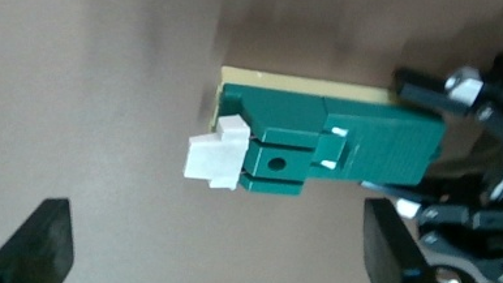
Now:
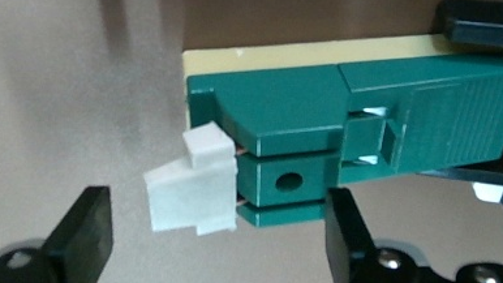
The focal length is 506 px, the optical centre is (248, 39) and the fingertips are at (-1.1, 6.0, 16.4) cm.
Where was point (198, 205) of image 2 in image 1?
[217, 166]
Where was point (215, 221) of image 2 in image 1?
[224, 180]
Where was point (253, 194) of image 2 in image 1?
[252, 167]
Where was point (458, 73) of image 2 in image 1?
[399, 118]
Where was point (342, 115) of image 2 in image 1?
[319, 129]
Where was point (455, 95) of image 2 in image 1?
[394, 133]
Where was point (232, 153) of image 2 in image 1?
[247, 136]
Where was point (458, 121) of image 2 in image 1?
[393, 152]
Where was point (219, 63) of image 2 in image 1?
[245, 78]
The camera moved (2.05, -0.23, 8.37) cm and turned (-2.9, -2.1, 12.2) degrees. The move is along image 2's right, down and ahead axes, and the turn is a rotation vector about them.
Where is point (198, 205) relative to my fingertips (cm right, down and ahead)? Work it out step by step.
Match in image 1: (217, 166)
Lens distortion: small
Without the rotation = (217, 166) rotated by (2.9, 2.1, -12.2) degrees = (260, 141)
Disparity in y = 141 - 205 = -64 px
Pixels from centre = 141 - 39 = 102 px
Depth = (focal length · move down - pixels from centre · move ahead) / disparity = (506 · (-0.23) - 102 · 8.37) / (-64) = (-116.38 - 853.74) / (-64) = -970.12 / (-64) = 15.2 cm
Right of the camera = (x - centre x) · depth / focal length = (198 - 248) · 15.2 / 506 = -1.5 cm
Down from the camera = (y - centre y) · depth / focal length = (205 - 39) · 15.2 / 506 = 5.0 cm
From the fingertips = (right, down, depth) - fingertips = (-1.5, 5.0, 15.2) - (-1.1, 6.0, 16.4) = (-0.4, -1.0, -1.2) cm
If I closed now, would that point be between the fingertips? maybe
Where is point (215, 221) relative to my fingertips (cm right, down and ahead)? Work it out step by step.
Match in image 1: (224, 180)
Lens distortion: small
Without the rotation = (224, 180) rotated by (2.9, 2.1, -12.2) degrees = (270, 153)
Disparity in y = 153 - 221 = -68 px
Pixels from centre = 153 - 39 = 114 px
Depth = (focal length · move down - pixels from centre · move ahead) / disparity = (506 · (-0.23) - 114 · 8.37) / (-68) = (-116.38 - 954.18) / (-68) = -1070.56 / (-68) = 15.7 cm
Right of the camera = (x - centre x) · depth / focal length = (215 - 248) · 15.7 / 506 = -1.0 cm
Down from the camera = (y - centre y) · depth / focal length = (221 - 39) · 15.7 / 506 = 5.6 cm
From the fingertips = (right, down, depth) - fingertips = (-1.0, 5.6, 15.7) - (-1.1, 6.0, 16.4) = (0.1, -0.4, -0.7) cm
If I closed now, would that point be between the fingertips? yes
